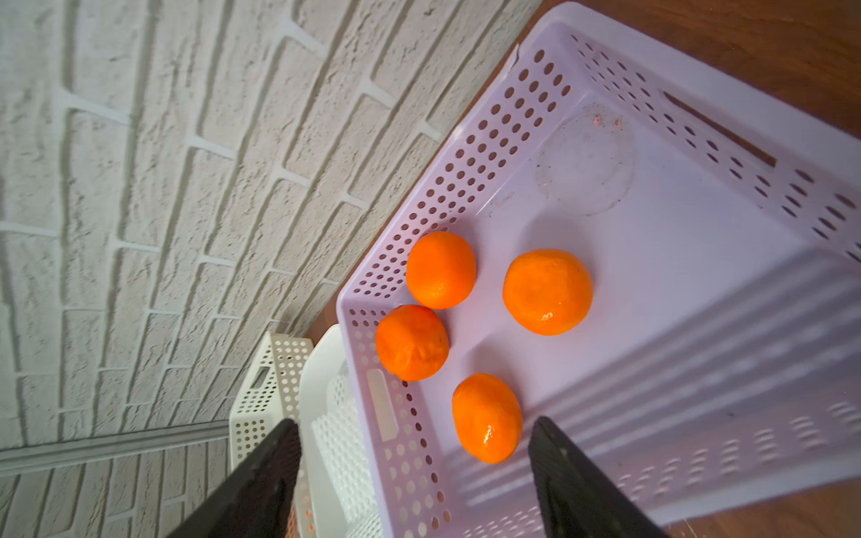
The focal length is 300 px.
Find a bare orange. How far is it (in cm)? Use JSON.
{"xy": [441, 262], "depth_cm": 29.0}
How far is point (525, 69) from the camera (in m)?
0.234
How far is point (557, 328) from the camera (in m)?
0.218
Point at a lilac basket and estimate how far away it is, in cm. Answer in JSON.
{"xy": [617, 155], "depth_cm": 23.6}
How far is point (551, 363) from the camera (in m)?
0.250
